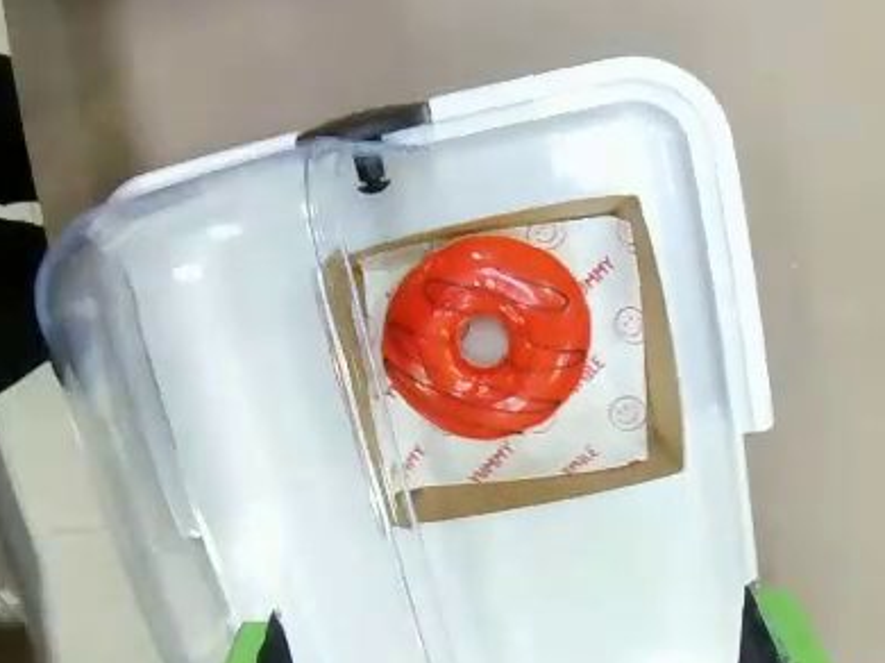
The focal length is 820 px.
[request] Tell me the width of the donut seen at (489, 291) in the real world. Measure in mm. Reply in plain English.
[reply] That'd be about 91 mm.
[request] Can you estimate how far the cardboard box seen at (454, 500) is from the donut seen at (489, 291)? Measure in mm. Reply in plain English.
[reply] 104 mm or so.
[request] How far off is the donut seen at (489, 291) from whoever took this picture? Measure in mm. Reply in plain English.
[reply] Looks like 354 mm.
